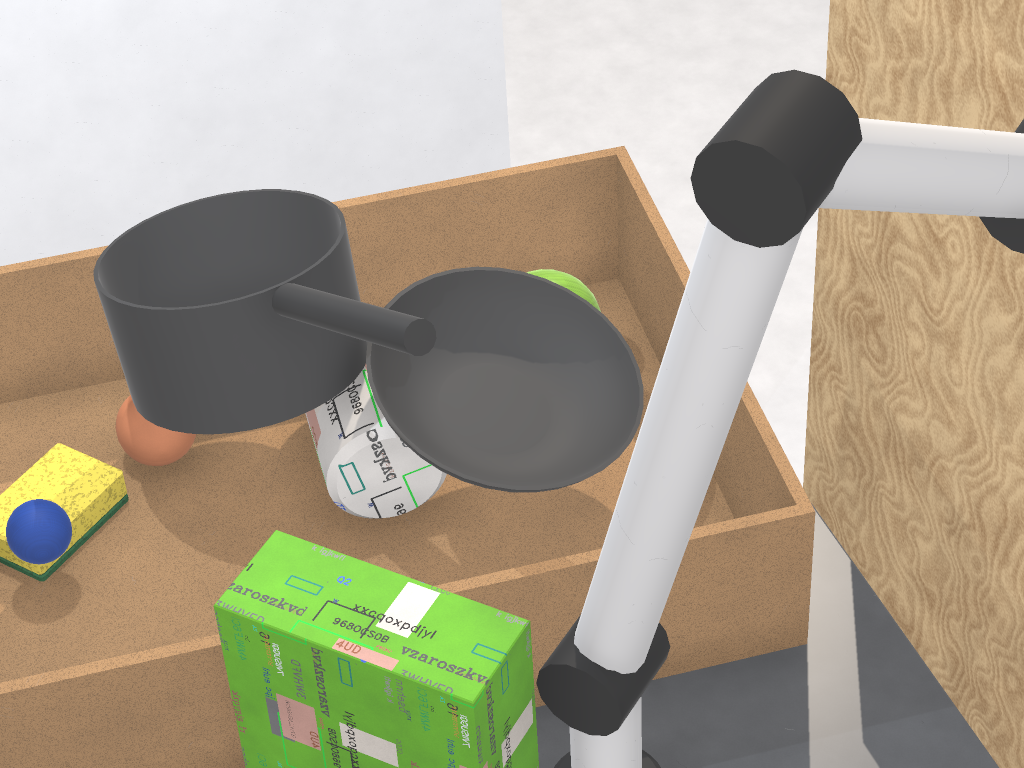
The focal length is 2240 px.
Estimate the distance that separates the spot at pixel x=722, y=397 and the sponge at pixel x=70, y=489.
1. 1.0 m
2. 0.6 m

2.

How far does the spot at pixel x=299, y=517 lie from the point of view of this shot?
1. 1.5 m
2. 3.4 m

1.

whether the spot at pixel x=722, y=397 is farther from the viewer than the ball at pixel x=38, y=531
1. Yes
2. No

2.

